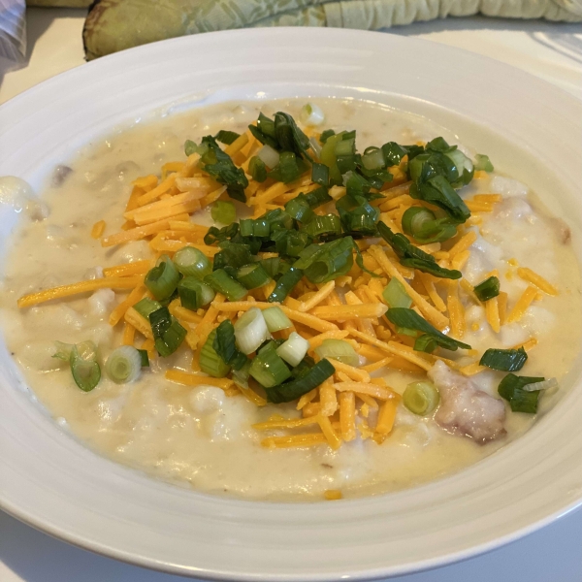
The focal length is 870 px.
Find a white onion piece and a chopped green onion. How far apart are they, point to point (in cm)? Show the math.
White onion piece: pixel (250, 331), depth ≈ 27.1 cm
Chopped green onion: pixel (422, 327), depth ≈ 28.0 cm
Offset in the image plane ≈ 5.5 cm
Depth offset = 28.0 - 27.1 = 0.9 cm
Distance = √(offset in the image plane² + depth offset²) = √(5.5² + 0.9²) = 5.6 cm
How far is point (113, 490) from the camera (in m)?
0.24
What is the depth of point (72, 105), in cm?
35.9
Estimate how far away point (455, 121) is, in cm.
36.9
